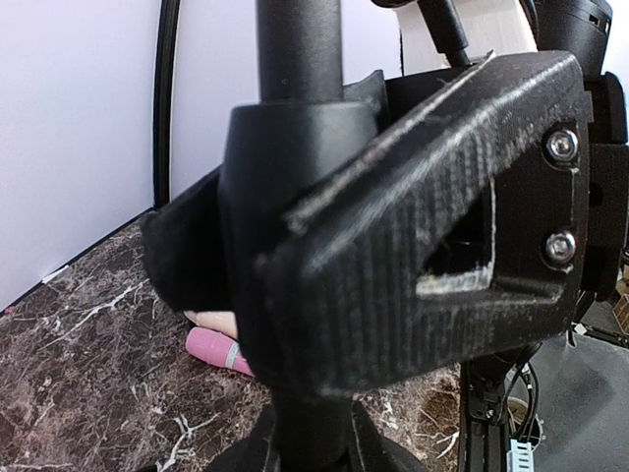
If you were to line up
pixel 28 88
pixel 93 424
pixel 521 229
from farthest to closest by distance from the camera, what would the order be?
pixel 28 88, pixel 93 424, pixel 521 229

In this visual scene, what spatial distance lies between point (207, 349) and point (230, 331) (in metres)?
0.050

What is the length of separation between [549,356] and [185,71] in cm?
95.8

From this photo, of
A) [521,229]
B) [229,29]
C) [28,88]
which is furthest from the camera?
[229,29]

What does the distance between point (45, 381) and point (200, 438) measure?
0.750 feet

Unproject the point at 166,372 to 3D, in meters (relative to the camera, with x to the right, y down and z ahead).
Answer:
(-0.186, 0.179, 0.399)

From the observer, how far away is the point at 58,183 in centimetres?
48.5

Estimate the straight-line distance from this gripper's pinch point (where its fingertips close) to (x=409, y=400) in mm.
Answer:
399

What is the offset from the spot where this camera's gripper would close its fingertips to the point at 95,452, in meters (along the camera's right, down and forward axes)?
(-0.242, 0.190, 0.184)

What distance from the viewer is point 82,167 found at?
0.530 metres

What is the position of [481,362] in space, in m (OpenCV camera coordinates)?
(0.270, 0.193, 0.450)

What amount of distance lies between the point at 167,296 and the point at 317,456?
0.157 feet

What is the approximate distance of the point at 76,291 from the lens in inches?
18.67

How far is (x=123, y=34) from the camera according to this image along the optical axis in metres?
0.498

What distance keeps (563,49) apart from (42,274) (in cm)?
73.4

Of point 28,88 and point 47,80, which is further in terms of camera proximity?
point 47,80

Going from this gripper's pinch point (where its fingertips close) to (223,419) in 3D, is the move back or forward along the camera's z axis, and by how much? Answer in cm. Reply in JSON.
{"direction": "forward", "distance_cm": 26.8}

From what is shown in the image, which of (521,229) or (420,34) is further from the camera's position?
(420,34)

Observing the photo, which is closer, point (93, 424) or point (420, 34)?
point (420, 34)

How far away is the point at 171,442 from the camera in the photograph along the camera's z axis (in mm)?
318

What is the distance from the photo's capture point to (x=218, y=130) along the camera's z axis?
2.226ft

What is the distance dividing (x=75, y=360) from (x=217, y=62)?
0.596 meters

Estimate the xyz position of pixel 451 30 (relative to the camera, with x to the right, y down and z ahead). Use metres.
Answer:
(0.043, -0.061, 0.080)

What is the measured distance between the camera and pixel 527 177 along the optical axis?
0.187ft

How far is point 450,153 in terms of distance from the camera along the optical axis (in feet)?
0.121

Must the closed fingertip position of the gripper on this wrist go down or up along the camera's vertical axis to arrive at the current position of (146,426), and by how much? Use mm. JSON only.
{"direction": "down", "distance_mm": 170}

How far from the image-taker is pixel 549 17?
0.324 ft
